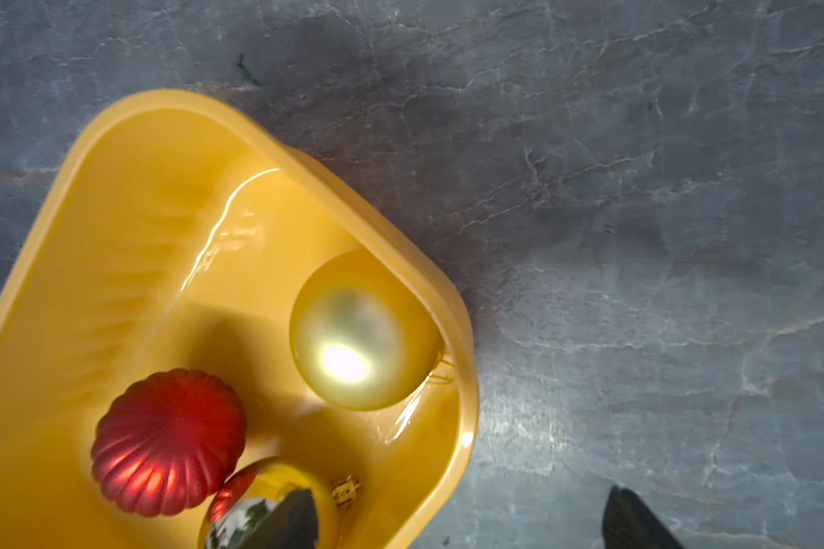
Comparing the gold ornament seen at (365, 335) and the red ornament seen at (172, 429), the more distant object is the red ornament.
The real-world width of the red ornament seen at (172, 429) is close to 5.5 centimeters.
